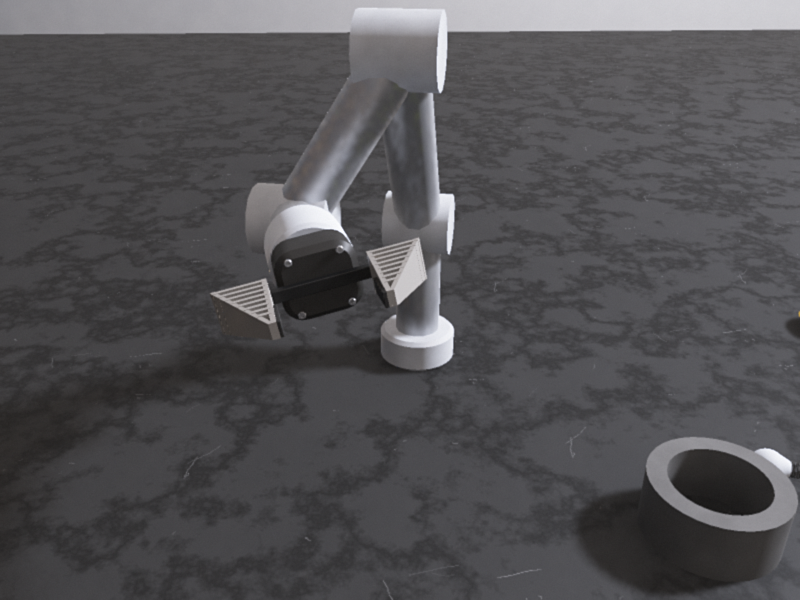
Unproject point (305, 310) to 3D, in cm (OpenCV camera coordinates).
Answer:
(-6.2, 0.7, 48.0)

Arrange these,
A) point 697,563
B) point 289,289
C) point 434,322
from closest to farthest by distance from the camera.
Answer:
1. point 289,289
2. point 697,563
3. point 434,322

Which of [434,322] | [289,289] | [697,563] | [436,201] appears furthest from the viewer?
[434,322]

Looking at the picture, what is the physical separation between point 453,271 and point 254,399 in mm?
383

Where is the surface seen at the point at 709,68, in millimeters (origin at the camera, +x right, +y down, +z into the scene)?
(1085, -812, 2581)

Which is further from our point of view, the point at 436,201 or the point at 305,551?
the point at 436,201

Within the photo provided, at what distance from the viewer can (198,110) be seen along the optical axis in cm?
193.4

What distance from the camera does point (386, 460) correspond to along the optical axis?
651 millimetres

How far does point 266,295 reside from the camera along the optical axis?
443 millimetres

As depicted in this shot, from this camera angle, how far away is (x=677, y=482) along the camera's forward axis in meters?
0.602

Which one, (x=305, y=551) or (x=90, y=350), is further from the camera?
(x=90, y=350)

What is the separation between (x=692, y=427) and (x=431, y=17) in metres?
0.443

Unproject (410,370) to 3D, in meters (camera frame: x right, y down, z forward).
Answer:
(0.011, 0.075, 0.785)

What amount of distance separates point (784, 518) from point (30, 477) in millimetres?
597

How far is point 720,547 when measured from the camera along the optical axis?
0.518 m

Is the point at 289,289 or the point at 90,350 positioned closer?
the point at 289,289

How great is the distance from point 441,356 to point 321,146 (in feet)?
0.957

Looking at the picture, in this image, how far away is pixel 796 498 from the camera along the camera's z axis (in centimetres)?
53.9

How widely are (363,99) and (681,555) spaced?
412mm

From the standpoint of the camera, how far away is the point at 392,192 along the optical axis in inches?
27.29

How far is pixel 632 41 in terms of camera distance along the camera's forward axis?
3.230 m

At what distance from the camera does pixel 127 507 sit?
0.596m

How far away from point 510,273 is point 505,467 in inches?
16.36
